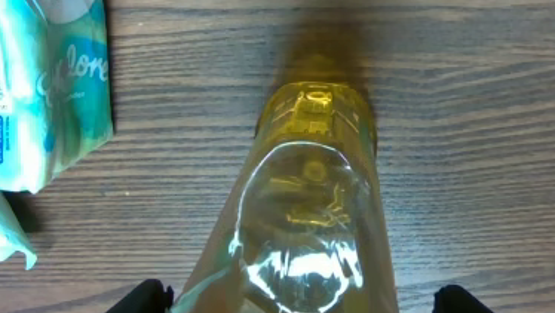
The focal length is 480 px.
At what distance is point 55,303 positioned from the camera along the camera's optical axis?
0.24m

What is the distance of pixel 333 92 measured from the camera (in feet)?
0.55

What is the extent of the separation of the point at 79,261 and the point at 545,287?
8.09 inches

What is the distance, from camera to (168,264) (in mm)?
220

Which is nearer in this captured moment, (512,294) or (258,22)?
(258,22)

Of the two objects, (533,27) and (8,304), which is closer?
(533,27)

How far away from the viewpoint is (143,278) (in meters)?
0.23

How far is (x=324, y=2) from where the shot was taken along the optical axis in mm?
167

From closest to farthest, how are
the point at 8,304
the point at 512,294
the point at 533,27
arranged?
1. the point at 533,27
2. the point at 512,294
3. the point at 8,304

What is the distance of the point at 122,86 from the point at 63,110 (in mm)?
34

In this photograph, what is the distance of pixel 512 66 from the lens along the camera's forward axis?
0.546 feet

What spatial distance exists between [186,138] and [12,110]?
0.07 m

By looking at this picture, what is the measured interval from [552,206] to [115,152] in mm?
179

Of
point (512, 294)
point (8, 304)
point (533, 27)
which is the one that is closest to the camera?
point (533, 27)

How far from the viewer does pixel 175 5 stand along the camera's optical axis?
0.17m

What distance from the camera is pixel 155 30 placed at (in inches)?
7.07

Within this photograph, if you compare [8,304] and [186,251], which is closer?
[186,251]

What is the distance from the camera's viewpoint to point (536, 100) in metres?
0.17

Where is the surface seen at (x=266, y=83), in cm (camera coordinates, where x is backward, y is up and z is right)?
(-18.2, 2.8, -0.4)

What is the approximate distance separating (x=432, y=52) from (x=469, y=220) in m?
0.07

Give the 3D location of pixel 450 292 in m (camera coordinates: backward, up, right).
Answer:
(-0.087, -0.025, 0.032)

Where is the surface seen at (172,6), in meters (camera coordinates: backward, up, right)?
(-0.175, 0.055, -0.038)
